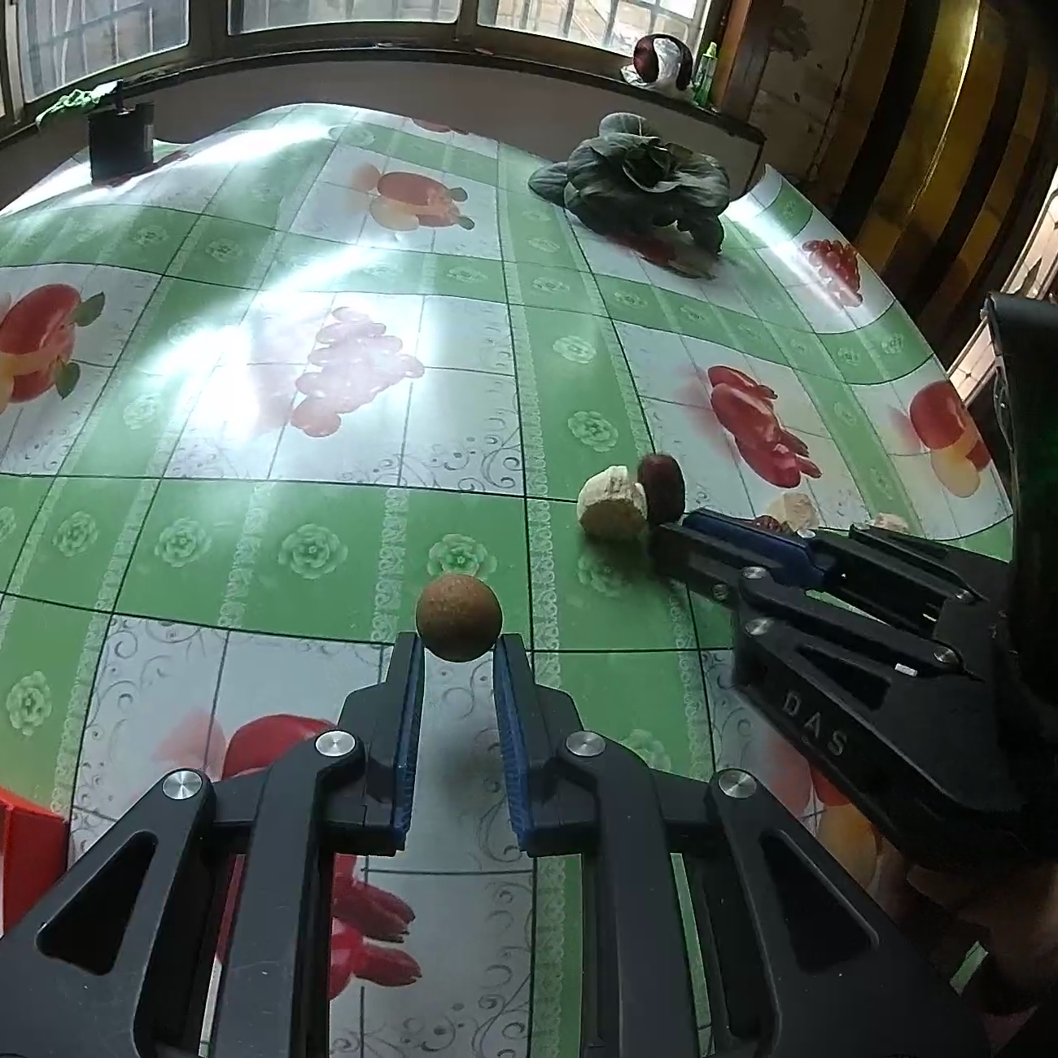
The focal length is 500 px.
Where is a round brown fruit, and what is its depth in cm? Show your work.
Location: (459, 615)
Edge pixels: (459, 574), (459, 662)
Span in the image = 662 - 574 = 88 px
Physical span ≈ 2.2 cm
Depth = focal length * physical span / span in the image = 500 * 2.2 / 88 = 12.5 cm
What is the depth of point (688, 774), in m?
0.135
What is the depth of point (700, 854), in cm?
6.3
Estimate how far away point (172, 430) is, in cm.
18.8
